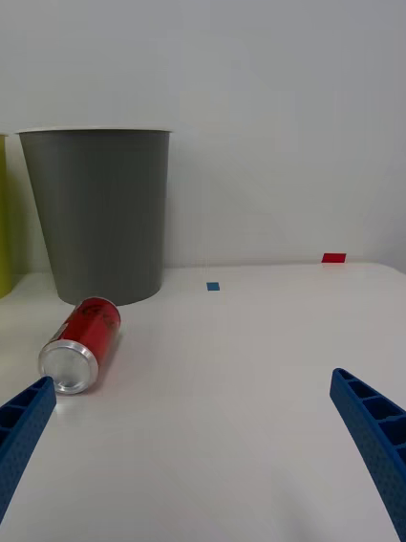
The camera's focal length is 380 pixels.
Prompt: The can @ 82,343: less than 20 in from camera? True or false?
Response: True.

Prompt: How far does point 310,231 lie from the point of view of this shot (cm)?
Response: 69.3 cm.

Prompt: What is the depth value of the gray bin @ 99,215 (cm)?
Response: 46.4 cm.

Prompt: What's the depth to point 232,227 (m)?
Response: 0.678 m.

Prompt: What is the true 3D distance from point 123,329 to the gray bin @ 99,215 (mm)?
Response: 144 mm.

